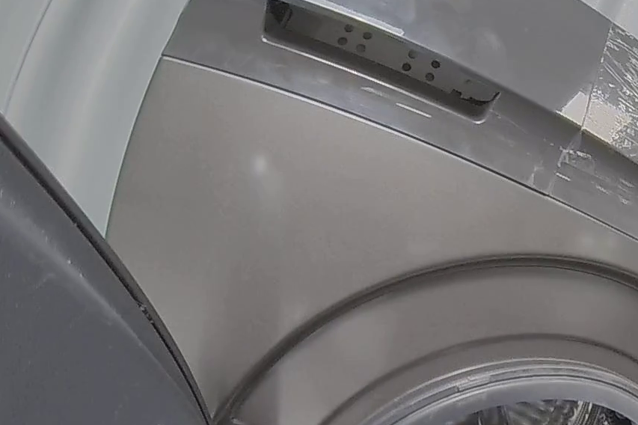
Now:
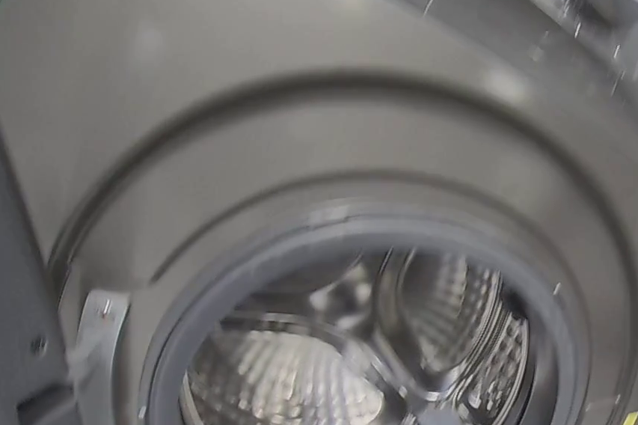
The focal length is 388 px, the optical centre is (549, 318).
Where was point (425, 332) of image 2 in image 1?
[520, 424]
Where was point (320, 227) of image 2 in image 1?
[465, 390]
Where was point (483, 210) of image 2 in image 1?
[601, 357]
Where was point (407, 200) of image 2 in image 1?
[537, 359]
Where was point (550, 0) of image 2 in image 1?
out of view
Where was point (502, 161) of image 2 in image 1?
[618, 312]
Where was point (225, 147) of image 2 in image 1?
[376, 326]
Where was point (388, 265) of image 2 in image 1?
hidden
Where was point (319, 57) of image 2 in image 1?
[458, 247]
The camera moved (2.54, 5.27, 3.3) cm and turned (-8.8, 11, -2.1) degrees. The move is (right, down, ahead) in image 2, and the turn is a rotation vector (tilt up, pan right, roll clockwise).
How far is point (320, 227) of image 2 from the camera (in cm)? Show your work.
Match in image 1: (465, 390)
Lens distortion: too large to triangulate
Depth by eye ≈ 17.8 cm
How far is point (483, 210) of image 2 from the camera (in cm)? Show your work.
Match in image 1: (601, 357)
Lens distortion: small
With the camera's turn undone = (601, 357) rotated by (8.8, -11, 2.1) degrees = (526, 298)
Parallax in y = 298 − 210 = 88 px
Pixels from centre = 298 − 318 = -20 px
Depth = (focal length × move down − pixels from centre × move ahead) / parallax = (388 × 5.27 − (-20) × 3.3) / 88 = (2044.76 − (-66)) / 88 = 2110.76 / 88 = 24.0 cm
